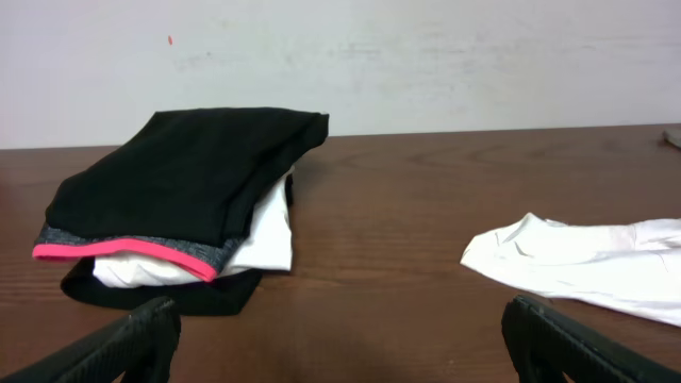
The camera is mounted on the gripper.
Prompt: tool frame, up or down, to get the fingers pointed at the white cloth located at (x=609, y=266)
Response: down

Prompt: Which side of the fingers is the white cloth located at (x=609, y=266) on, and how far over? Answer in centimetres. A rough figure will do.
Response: right by 24

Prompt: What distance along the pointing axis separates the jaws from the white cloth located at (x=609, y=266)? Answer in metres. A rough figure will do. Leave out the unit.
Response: 0.18

